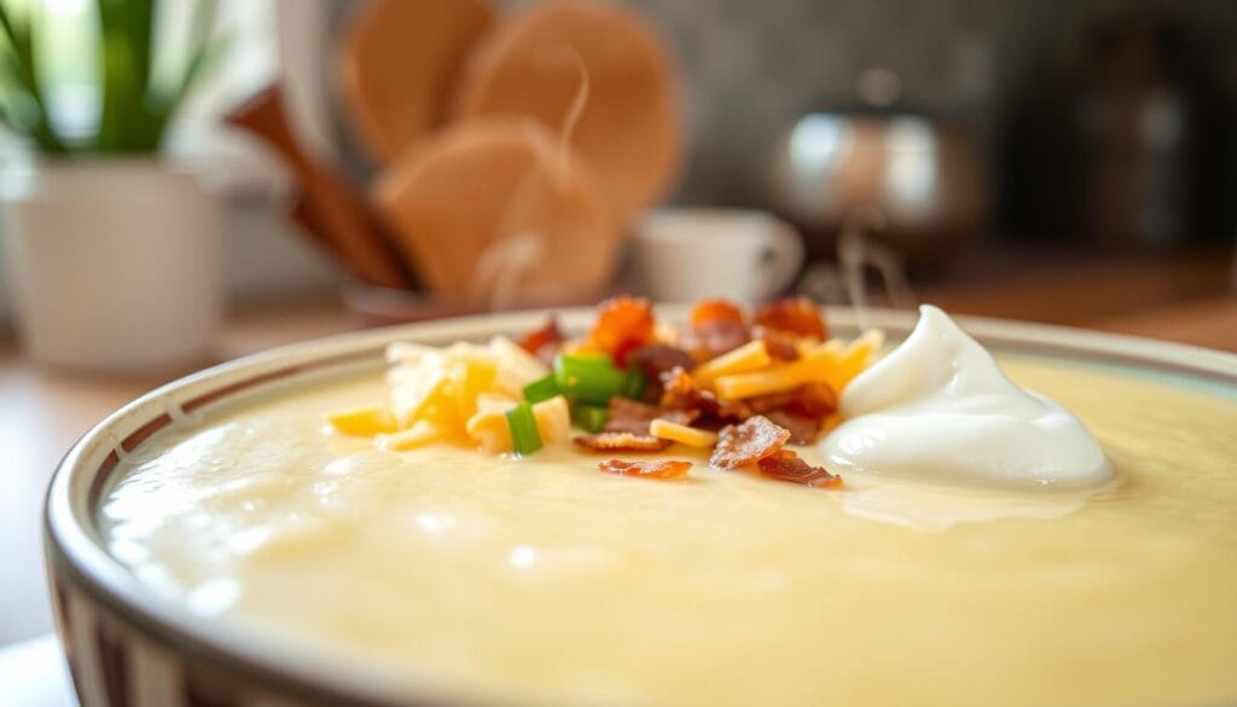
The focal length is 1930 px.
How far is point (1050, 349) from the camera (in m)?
0.41
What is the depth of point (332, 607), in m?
0.26
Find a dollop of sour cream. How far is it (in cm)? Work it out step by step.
Pixel: (958, 418)
Edge pixels: (843, 394), (1103, 456)
Size in the image = sqrt((1103 - 843)^2 + (456 - 394)^2) = 267 px
Actual size ≈ 4.5 cm
Depth = focal length * actual size / size in the image = 1930 * 4.5 / 267 = 32.5 cm
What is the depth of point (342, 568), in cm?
27.5
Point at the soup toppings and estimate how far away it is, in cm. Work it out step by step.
Pixel: (628, 387)
Edge pixels: (326, 416), (866, 361)
Size in the image = sqrt((866 - 326)^2 + (416 - 361)^2) = 543 px
Actual size ≈ 9.9 cm
Depth = focal length * actual size / size in the image = 1930 * 9.9 / 543 = 35.2 cm
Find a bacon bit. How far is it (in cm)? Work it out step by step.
Pixel: (621, 442)
Edge pixels: (571, 441), (669, 444)
Size in the image = sqrt((669 - 571)^2 + (444 - 441)^2) = 98 px
Actual size ≈ 1.7 cm
Depth = focal length * actual size / size in the image = 1930 * 1.7 / 98 = 33.5 cm
